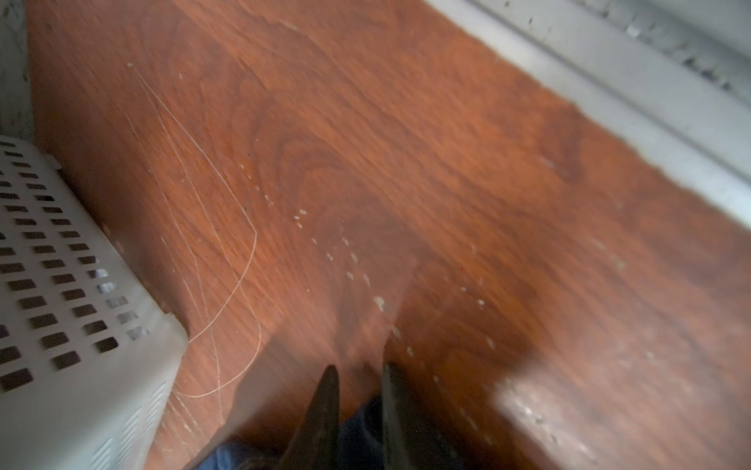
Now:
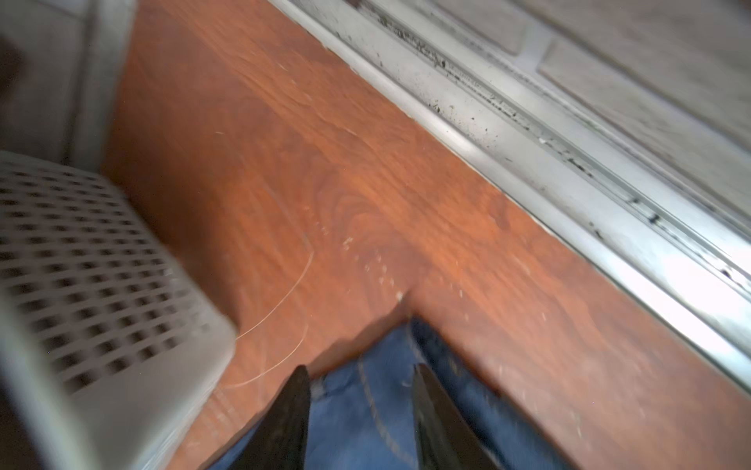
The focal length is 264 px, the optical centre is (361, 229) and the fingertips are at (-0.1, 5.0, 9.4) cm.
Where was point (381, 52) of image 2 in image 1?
out of view
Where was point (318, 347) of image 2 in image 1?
[276, 363]
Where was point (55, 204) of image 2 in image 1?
out of view
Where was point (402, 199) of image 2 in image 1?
[376, 138]
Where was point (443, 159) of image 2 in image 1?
[449, 49]
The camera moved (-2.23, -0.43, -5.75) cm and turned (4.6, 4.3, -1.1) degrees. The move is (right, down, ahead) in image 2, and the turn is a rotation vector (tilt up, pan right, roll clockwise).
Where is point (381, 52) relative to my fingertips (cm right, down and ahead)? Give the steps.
In image 1: out of view, so can't triangulate
Depth by eye ≈ 18.1 cm
Right of the camera ≈ 1.4 cm
Down from the camera ≈ -11.4 cm
Offset = (right, down, depth) − fingertips = (1.4, -11.4, 18.1) − (-0.1, 5.0, 9.4) = (1.5, -16.4, 8.7) cm
Would the fingertips close on that exact spot? no
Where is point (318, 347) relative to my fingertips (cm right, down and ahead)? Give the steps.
In image 1: (276, 363)
Lens distortion: small
With the camera's turn undone = (276, 363) rotated by (-4.6, -4.3, 1.1) degrees = (246, 393)
Disparity in x = 246 − 318 = -72 px
Pixels from centre = 246 − 361 = -115 px
Depth = (focal length × move right − pixels from centre × move ahead) / disparity = (264 × (-2.23) − (-115) × (-5.75)) / (-72) = (-588.72 − 661.25) / (-72) = -1249.97 / (-72) = 17.4 cm
Right of the camera ≈ -2.8 cm
Down from the camera ≈ 7.3 cm
Offset = (right, down, depth) − fingertips = (-2.8, 7.3, 17.4) − (-0.1, 5.0, 9.4) = (-2.7, 2.3, 8.0) cm
Would the fingertips close on that exact spot? no
